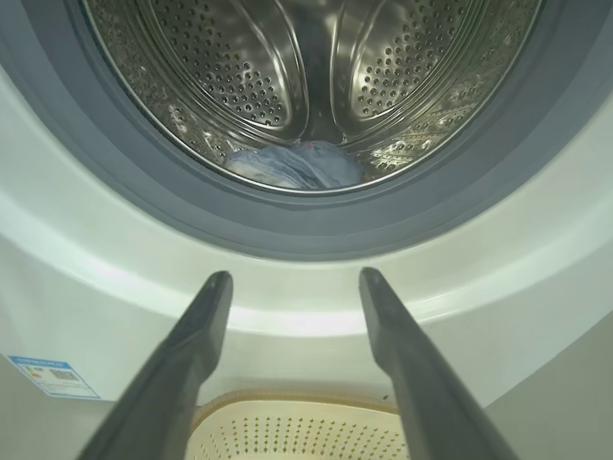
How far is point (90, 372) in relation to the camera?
326 mm

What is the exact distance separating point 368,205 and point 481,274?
0.340 ft

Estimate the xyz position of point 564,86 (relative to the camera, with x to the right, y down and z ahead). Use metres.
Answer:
(0.132, -0.074, 0.159)

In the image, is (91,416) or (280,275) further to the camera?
(91,416)

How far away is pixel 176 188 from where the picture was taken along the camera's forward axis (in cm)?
20.4

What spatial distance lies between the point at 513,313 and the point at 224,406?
0.891ft

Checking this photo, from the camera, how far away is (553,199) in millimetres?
205

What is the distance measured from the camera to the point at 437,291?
10.29 inches

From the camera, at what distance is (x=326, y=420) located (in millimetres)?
349

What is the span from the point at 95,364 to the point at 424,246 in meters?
0.324

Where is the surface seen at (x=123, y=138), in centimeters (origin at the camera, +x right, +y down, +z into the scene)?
(-10.6, -5.3, 18.3)

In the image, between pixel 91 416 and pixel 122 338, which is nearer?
pixel 122 338

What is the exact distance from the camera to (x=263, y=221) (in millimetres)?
230

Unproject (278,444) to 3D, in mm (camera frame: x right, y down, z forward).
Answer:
(-32, 244, 368)

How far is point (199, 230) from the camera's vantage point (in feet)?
0.706

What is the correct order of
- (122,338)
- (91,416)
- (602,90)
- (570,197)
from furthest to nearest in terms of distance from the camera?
(91,416) → (122,338) → (570,197) → (602,90)

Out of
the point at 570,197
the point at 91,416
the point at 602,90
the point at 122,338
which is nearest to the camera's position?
the point at 602,90

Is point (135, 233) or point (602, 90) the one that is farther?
point (135, 233)

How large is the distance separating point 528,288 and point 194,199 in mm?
255

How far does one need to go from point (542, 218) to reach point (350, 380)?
24.2 centimetres

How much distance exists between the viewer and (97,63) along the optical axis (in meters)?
0.172

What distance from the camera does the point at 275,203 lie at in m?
0.248

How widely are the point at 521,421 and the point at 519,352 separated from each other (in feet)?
0.601
